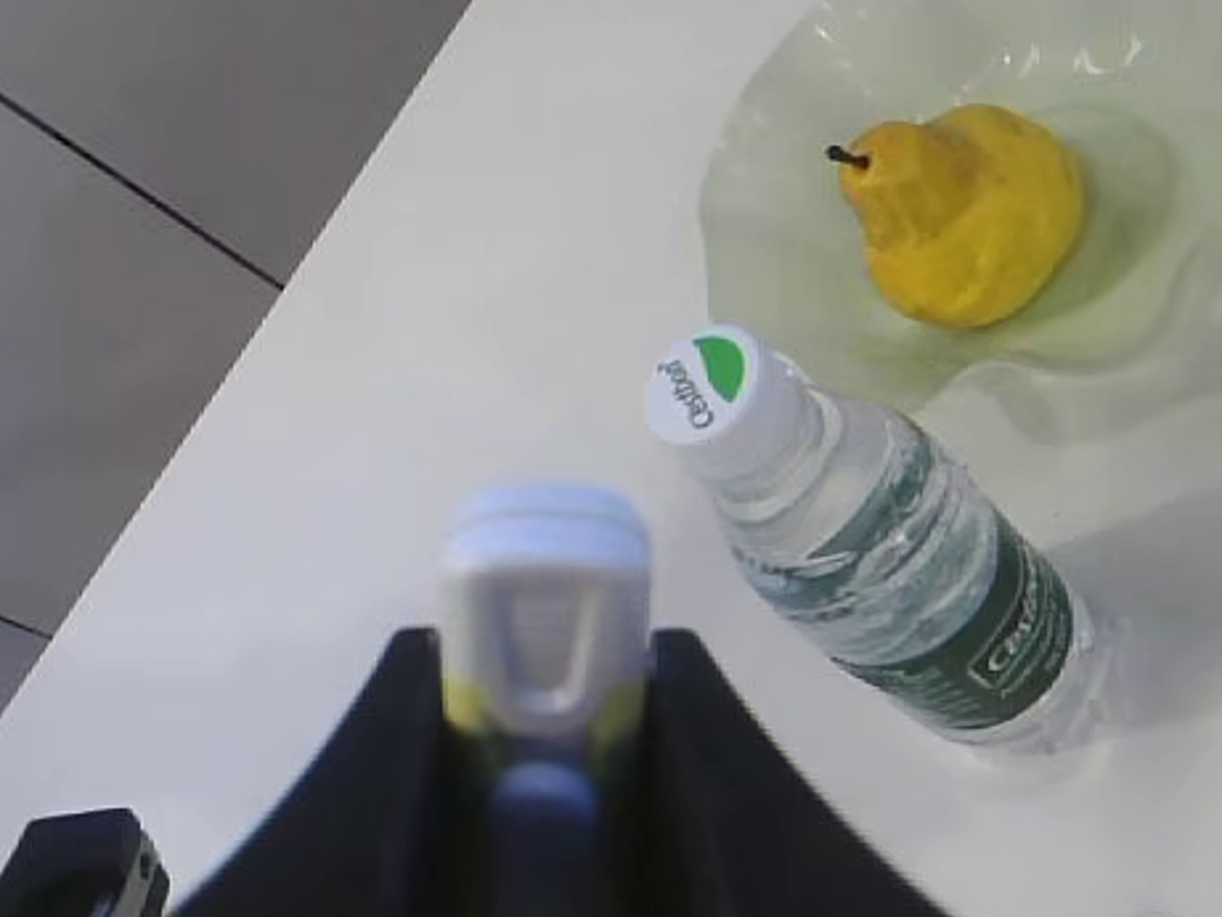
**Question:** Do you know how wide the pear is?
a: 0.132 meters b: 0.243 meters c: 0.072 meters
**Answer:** c

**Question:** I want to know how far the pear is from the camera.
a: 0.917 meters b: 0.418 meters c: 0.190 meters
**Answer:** b

